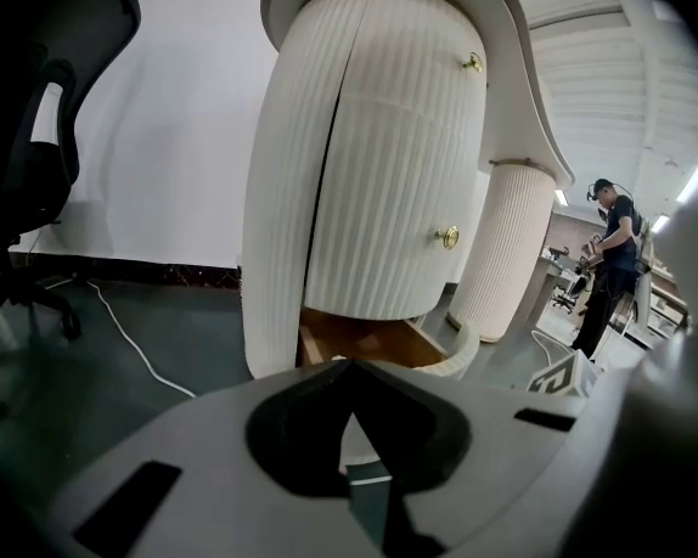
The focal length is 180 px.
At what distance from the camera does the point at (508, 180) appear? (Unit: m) 0.496 m
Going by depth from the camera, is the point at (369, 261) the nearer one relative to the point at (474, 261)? yes
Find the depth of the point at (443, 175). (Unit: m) 0.157 m
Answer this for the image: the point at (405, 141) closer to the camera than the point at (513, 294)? yes
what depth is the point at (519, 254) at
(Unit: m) 0.518 m
